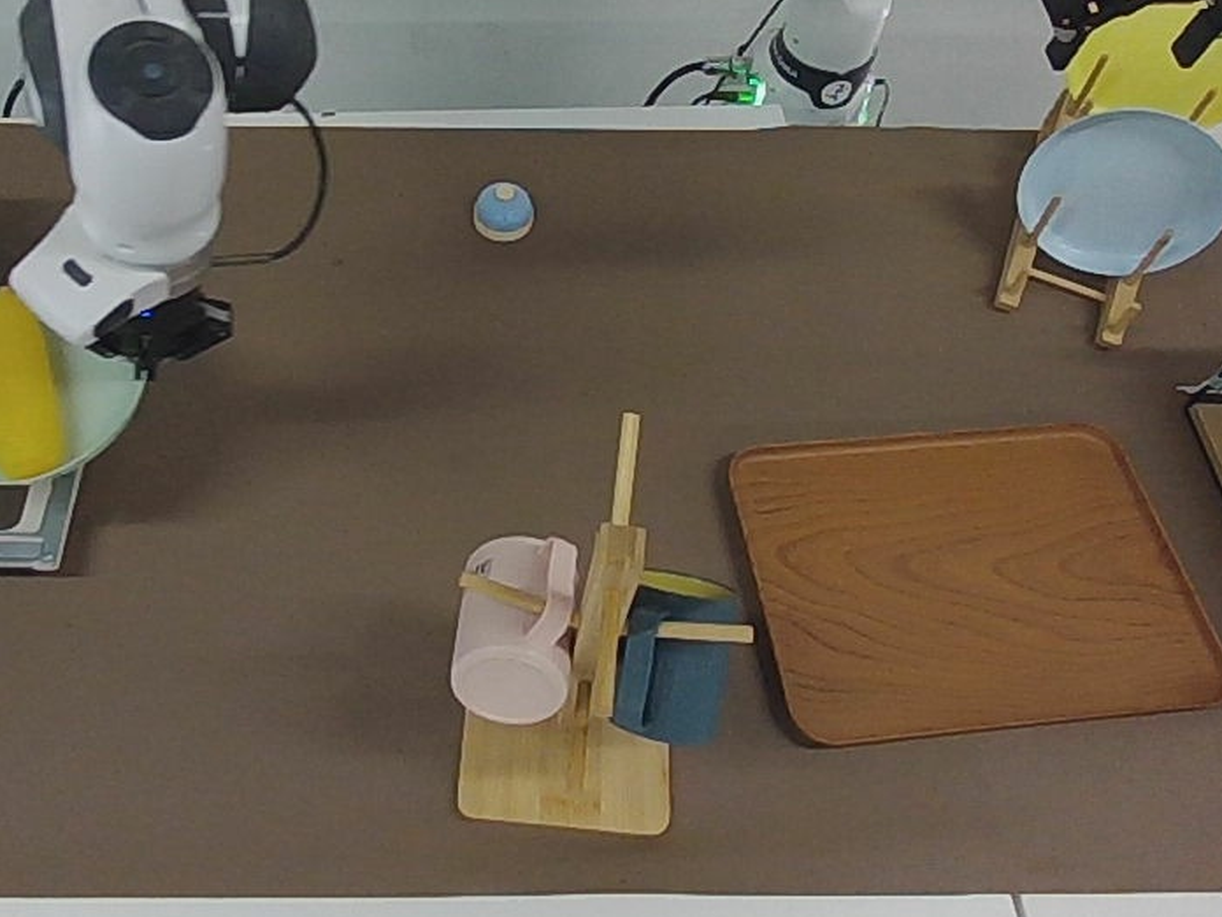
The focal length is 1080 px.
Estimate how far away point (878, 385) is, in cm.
104.5
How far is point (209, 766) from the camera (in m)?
0.83
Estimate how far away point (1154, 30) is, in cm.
111.1
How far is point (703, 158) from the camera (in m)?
1.22
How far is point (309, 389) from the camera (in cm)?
103.8
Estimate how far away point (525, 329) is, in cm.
108.1
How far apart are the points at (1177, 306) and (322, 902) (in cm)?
99.7
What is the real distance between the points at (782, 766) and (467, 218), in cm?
61.5
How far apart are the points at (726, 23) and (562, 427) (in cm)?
115.9
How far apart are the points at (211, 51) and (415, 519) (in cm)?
49.5
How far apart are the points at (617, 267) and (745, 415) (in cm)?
21.1
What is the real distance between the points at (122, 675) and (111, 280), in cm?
37.6
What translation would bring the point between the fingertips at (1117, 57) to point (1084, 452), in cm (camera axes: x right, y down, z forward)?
12.2, 30.1, 25.7
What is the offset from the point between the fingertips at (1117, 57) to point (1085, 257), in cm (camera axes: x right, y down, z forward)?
18.1, 11.2, 35.9
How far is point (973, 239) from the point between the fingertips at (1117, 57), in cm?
42.2
